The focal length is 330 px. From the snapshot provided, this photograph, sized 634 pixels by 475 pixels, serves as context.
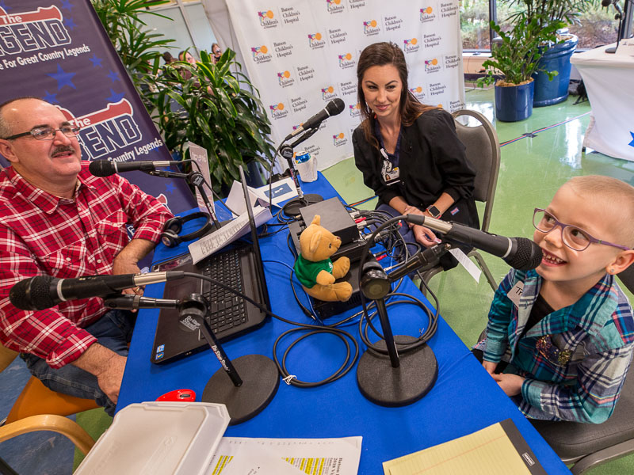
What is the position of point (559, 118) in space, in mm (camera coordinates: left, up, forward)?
(-2702, 1331, 3668)

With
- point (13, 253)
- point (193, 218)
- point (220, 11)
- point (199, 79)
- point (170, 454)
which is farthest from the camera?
point (220, 11)

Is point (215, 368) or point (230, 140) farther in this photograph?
point (230, 140)

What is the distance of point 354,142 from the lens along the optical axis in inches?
70.2

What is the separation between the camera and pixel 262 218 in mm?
1354

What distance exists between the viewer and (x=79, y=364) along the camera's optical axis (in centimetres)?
115

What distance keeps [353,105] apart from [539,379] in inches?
137

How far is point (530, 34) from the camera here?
11.2ft

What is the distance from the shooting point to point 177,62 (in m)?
2.39

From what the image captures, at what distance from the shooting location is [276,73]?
3283 millimetres

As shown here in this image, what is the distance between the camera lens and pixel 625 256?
2.36 ft

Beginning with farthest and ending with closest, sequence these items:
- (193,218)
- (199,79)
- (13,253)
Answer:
(199,79) > (193,218) > (13,253)

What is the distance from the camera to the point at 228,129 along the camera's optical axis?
250 cm

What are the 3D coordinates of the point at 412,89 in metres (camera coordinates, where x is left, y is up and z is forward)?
(-1.12, 1.73, 3.84)

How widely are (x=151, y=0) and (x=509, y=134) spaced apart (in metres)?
3.60

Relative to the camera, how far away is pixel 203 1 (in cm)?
316

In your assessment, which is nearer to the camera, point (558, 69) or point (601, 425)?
point (601, 425)

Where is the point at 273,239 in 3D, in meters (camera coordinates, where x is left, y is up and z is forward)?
(0.19, -0.01, 1.40)

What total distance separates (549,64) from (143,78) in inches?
169

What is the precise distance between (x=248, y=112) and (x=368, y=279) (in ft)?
7.89

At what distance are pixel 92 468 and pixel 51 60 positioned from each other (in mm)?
2401

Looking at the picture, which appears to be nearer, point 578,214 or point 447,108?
point 578,214

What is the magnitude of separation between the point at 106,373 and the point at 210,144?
1730 mm
